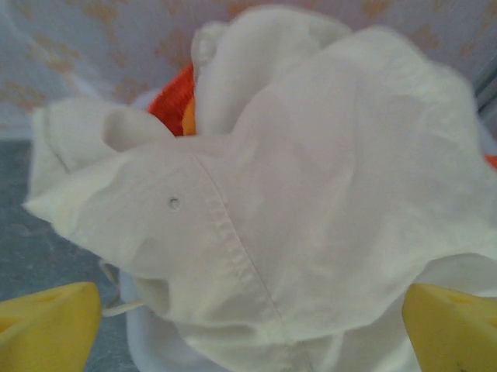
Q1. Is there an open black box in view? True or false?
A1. false

Q2. Give the pixel coordinates of the eyelet.
A2. (172, 203)

